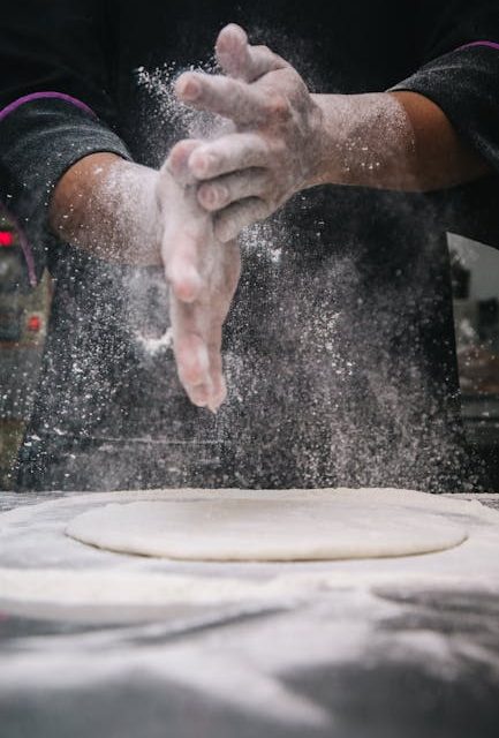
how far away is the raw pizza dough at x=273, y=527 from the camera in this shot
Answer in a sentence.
From the lens, the raw pizza dough at x=273, y=527 is about 32.1 in away.

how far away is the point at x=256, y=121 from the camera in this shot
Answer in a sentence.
From the lens, the point at x=256, y=121 is about 33.4 in away.

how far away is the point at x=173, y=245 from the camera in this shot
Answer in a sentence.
From the lens, the point at x=173, y=245 is about 31.6 in away.

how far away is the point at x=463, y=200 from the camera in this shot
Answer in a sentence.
From the lens, the point at x=463, y=200 is about 44.1 in away.

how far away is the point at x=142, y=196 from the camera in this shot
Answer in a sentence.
From the lens, the point at x=142, y=196 is about 39.1 in away.

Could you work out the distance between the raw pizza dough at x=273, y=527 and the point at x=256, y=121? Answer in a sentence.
Measured in 3D, the distance from the raw pizza dough at x=273, y=527 to the point at x=256, y=121 is 11.3 in.

